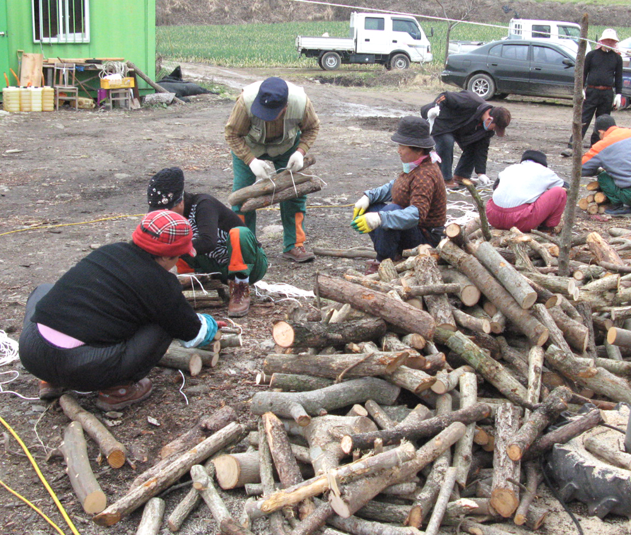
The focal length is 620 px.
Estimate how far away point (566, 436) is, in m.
3.002
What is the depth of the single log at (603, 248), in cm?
497.3
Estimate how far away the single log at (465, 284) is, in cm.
398.4
